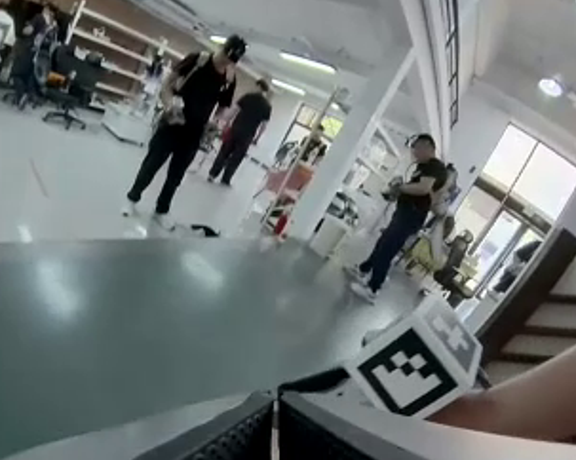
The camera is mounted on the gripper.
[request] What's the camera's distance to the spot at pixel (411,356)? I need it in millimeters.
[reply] The camera is 188 mm from the spot at pixel (411,356).
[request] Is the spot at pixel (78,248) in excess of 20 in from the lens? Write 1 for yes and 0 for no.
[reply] 1
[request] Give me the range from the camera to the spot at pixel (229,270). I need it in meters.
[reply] The depth is 1.823 m.
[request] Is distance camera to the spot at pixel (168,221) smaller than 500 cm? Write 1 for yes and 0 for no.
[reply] 1
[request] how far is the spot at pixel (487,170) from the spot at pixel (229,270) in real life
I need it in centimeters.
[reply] It's about 751.3 cm.
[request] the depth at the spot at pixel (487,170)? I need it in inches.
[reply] Approximately 259.2 in.
